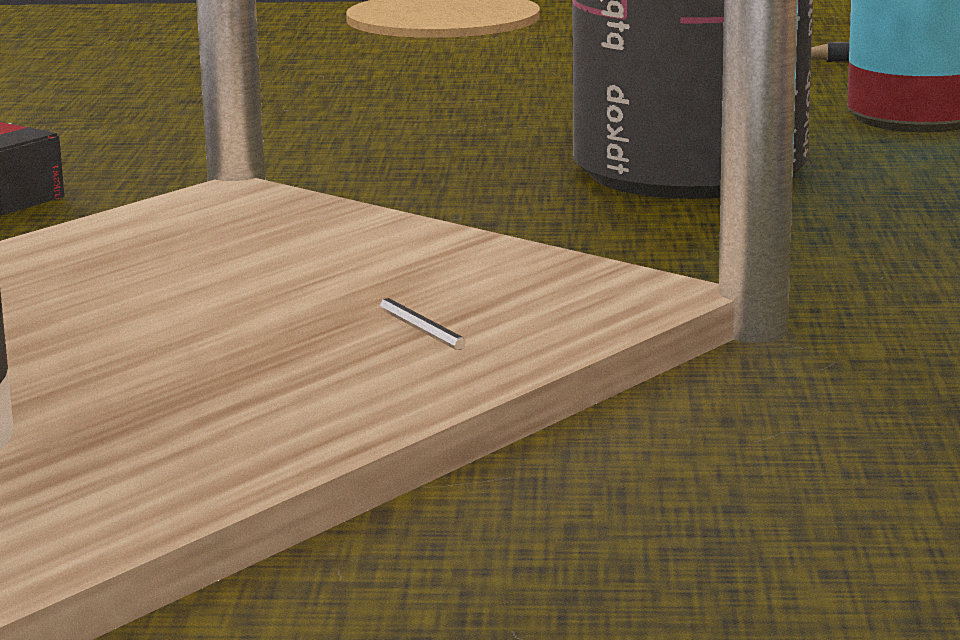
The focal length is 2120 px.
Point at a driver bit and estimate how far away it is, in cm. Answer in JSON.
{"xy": [423, 324], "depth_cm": 55.2}
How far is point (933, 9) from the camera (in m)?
0.77
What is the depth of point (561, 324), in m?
0.56
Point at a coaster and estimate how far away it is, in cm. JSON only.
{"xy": [442, 17], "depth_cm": 99.7}
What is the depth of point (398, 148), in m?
0.78
